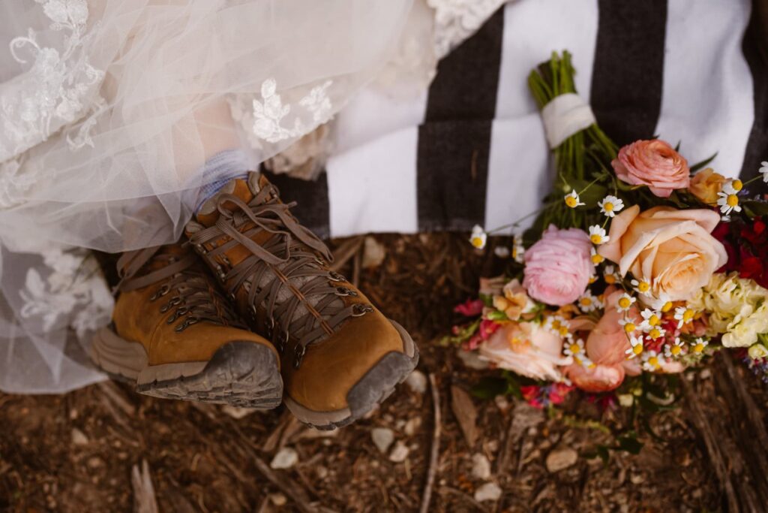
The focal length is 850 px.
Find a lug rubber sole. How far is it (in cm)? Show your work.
Pixel: (196, 378)
Edges: (91, 358), (282, 384)
Apparent span = sqrt((282 - 91)^2 + (384 - 358)^2) = 193 px
Actual span: about 15.8 cm
Depth = focal length * actual span / apparent span = 850 * 15.8 / 193 = 69.6 cm
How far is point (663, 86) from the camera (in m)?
0.905
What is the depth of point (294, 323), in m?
0.760
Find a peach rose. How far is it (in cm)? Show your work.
Pixel: (667, 249)
Edges: (610, 236), (727, 260)
Apparent span = sqrt((727 - 610)^2 + (260 - 236)^2) = 119 px
Actual span: about 10.5 cm
Depth = focal length * actual span / apparent span = 850 * 10.5 / 119 = 75.0 cm
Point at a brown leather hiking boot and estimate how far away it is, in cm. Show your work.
Pixel: (301, 305)
Edges: (217, 194), (376, 404)
Apparent span = sqrt((376 - 217)^2 + (404 - 194)^2) = 263 px
Actual span: about 23.6 cm
Depth = focal length * actual span / apparent span = 850 * 23.6 / 263 = 76.3 cm
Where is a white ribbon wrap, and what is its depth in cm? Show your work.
Pixel: (565, 118)
Edges: (547, 134), (585, 101)
Apparent span = sqrt((585 - 547)^2 + (134 - 101)^2) = 50 px
Actual span: about 5.3 cm
Depth = focal length * actual span / apparent span = 850 * 5.3 / 50 = 90.1 cm
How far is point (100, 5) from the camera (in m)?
0.715
